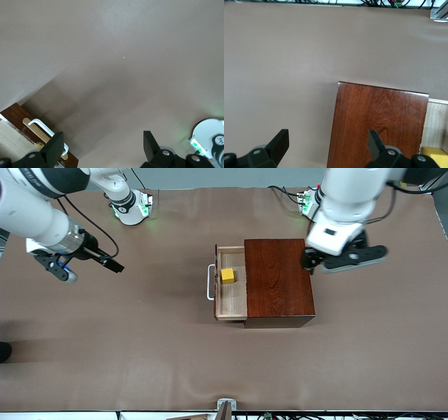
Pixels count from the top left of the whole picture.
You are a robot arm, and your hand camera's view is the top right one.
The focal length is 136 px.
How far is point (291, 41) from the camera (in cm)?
67.9
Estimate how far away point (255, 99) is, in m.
0.720
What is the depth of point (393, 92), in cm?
38.7
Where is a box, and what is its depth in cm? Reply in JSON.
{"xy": [377, 126], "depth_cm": 39.7}
